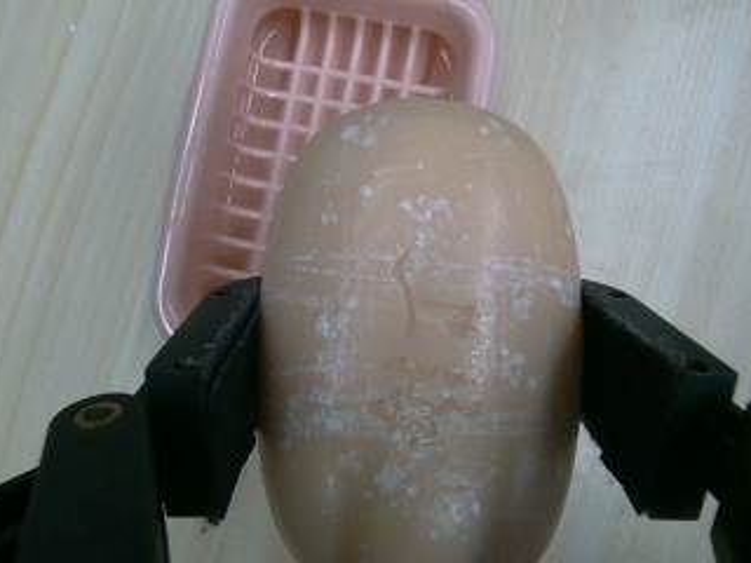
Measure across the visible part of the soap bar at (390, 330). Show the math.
Real size ~ 5.2 cm
Opposite edges: (261, 328), (580, 334)
Size in pixels = sqrt((580 - 261)**2 + (334 - 328)**2) = 319 px
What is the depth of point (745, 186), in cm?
17.2
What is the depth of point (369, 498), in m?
0.073
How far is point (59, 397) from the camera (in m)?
0.177
